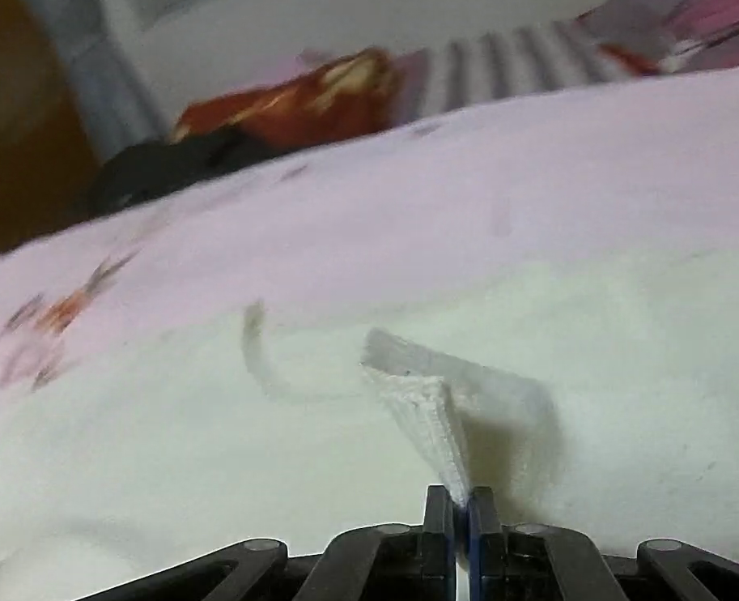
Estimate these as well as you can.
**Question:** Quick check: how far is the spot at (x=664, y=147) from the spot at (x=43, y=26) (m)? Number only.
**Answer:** 2.002

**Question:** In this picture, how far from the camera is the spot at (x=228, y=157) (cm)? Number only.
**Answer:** 110.1

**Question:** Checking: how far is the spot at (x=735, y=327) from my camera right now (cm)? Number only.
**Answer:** 20.8

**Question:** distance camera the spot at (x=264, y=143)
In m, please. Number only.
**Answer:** 1.103

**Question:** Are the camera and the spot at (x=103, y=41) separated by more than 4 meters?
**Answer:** No.

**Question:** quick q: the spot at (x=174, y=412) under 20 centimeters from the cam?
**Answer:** No.

